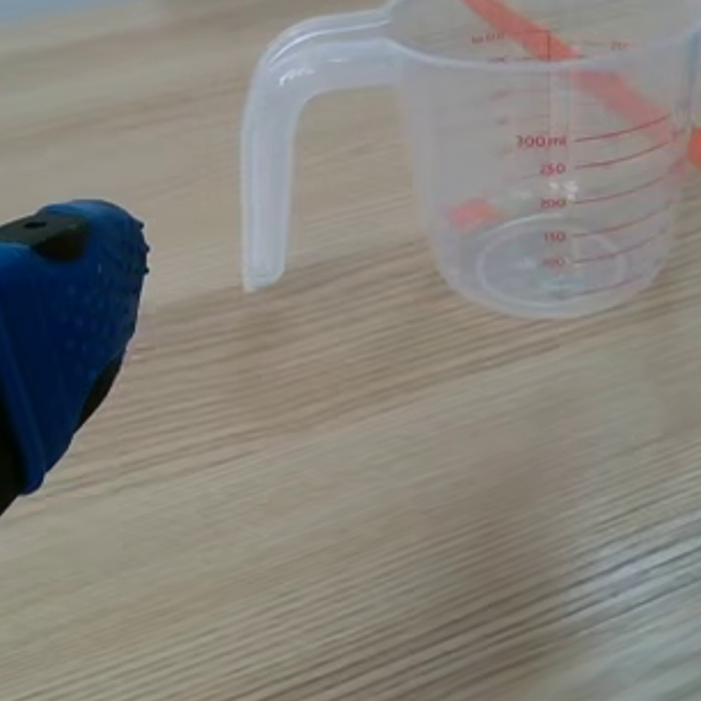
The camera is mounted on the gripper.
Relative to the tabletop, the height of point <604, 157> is 5.7 centimetres.
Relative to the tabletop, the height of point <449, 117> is 7.0 centimetres.
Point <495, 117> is 7.1 centimetres above the tabletop.
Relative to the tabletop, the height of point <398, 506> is 0.0 centimetres.
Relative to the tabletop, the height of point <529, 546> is 0.0 centimetres.
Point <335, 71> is 7.6 centimetres above the tabletop.
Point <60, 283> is 11.3 centimetres above the tabletop.
